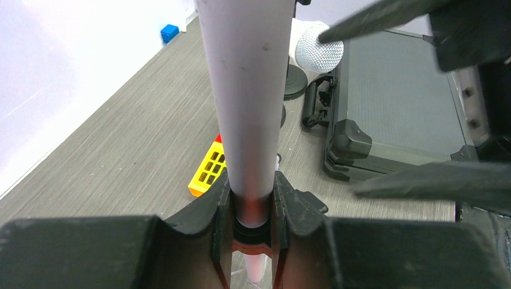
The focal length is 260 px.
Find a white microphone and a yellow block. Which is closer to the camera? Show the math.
White microphone: at (316, 56), depth ≈ 25.5 cm
Yellow block: at (211, 168), depth ≈ 43.1 cm
Comparison: 25.5 < 43.1
Answer: white microphone
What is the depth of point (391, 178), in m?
0.154
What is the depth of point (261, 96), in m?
0.065
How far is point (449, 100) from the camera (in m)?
0.427
